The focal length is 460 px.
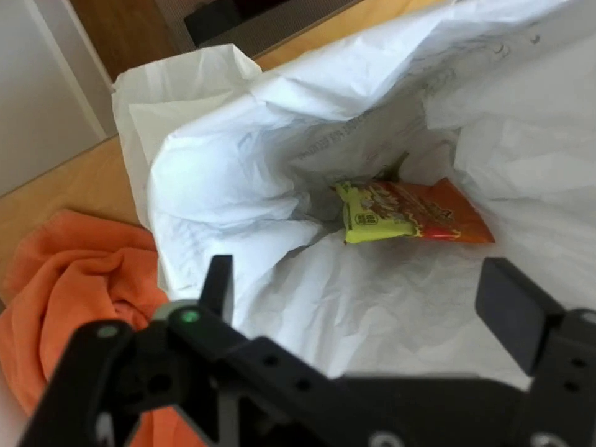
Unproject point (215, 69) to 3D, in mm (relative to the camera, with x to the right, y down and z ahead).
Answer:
(-93, -172, 504)

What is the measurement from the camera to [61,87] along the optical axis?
98.8cm

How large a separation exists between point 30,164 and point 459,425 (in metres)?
0.903

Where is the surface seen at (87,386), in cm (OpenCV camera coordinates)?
(-4.1, 3.2, 8.7)

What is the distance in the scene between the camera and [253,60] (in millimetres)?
504

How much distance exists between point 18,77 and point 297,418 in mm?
997

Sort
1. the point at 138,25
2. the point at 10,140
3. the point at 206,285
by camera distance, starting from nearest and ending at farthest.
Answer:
the point at 206,285 → the point at 10,140 → the point at 138,25

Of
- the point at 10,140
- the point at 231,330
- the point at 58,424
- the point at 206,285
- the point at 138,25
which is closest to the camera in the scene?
the point at 58,424

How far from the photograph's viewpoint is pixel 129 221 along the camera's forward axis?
1.868 feet

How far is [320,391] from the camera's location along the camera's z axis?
0.271ft

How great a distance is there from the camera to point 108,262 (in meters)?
0.555

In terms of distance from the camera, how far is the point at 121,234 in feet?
1.852

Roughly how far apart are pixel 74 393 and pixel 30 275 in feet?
1.940

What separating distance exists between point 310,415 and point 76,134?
1066mm

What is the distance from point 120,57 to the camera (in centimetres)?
131.2

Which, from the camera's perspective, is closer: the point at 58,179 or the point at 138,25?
the point at 58,179

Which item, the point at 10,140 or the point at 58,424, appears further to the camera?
the point at 10,140

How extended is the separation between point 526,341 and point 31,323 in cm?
57.3

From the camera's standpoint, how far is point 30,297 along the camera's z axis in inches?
21.46

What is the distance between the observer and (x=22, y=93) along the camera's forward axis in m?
0.849

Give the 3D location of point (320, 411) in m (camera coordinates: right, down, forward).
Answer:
(0.004, 0.031, 0.076)

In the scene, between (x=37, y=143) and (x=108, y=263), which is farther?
(x=37, y=143)

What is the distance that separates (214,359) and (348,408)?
0.102ft
